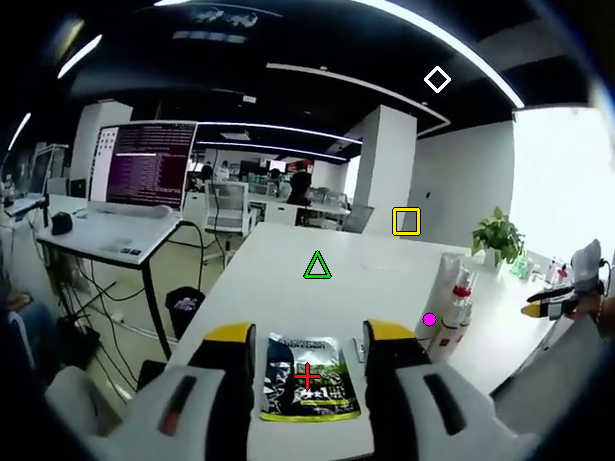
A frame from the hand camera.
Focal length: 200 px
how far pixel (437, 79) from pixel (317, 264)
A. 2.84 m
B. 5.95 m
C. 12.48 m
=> A.
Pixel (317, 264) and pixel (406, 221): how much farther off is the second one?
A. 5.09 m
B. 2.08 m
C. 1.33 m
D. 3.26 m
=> D.
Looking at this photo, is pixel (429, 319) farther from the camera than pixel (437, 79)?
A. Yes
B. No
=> B.
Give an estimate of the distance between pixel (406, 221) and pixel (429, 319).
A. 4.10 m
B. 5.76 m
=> A.
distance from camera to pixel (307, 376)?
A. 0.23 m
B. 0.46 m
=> A.
